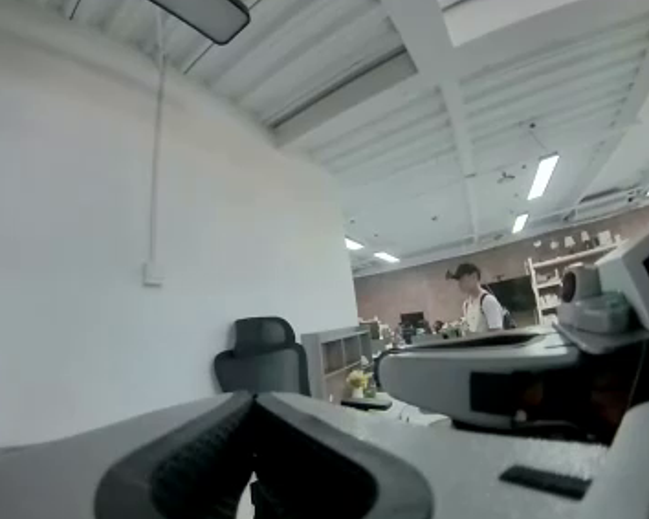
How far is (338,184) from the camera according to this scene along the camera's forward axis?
310.5 centimetres

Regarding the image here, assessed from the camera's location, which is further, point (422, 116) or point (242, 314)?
point (422, 116)

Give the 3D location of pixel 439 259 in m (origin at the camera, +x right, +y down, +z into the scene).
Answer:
(2.069, -0.003, 5.066)

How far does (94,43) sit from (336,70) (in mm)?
1411

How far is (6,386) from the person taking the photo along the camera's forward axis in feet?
1.342

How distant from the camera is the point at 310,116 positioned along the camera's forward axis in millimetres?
1932

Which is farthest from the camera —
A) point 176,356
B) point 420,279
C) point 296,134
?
point 420,279

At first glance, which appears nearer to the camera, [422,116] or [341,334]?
[341,334]

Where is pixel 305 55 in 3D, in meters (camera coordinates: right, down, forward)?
(-0.059, -1.217, 1.467)

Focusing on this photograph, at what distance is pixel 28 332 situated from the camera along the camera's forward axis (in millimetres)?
504

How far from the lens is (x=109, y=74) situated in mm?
890

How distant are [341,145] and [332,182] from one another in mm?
488

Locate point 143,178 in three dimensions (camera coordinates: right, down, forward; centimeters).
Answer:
(-74.4, -35.3, 98.0)

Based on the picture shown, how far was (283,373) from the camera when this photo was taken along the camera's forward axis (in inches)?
50.70

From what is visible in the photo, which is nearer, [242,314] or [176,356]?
[176,356]

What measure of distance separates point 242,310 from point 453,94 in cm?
208.0

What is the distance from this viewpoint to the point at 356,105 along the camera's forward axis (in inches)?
69.47

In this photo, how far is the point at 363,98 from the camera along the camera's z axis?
172.3 centimetres

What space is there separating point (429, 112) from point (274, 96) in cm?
131.0

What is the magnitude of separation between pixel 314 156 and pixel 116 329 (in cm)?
224.1

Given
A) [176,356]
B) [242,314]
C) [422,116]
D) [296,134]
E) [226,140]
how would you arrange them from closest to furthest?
[176,356] < [242,314] < [226,140] < [296,134] < [422,116]

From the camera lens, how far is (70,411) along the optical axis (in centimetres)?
55.5

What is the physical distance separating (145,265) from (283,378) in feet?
2.716
